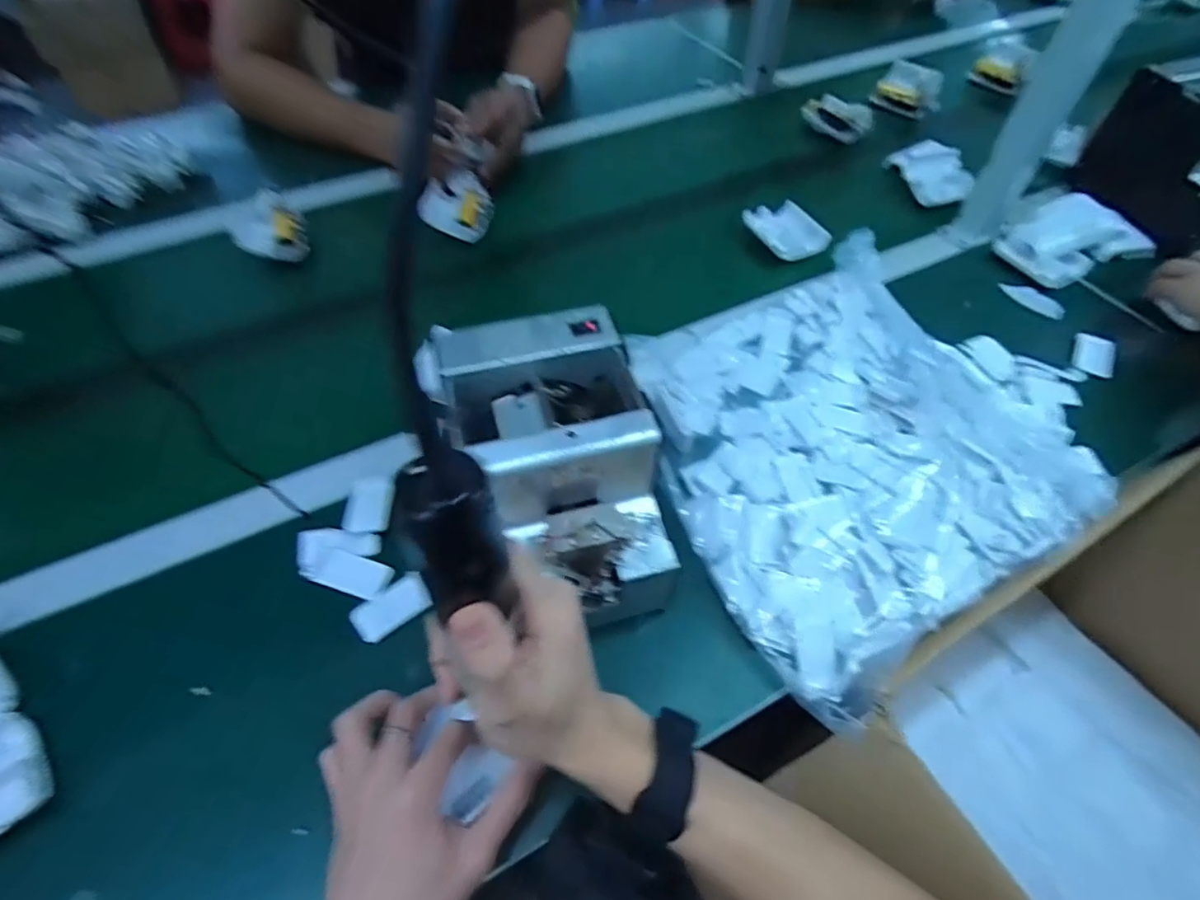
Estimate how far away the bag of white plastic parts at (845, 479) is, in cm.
53.2
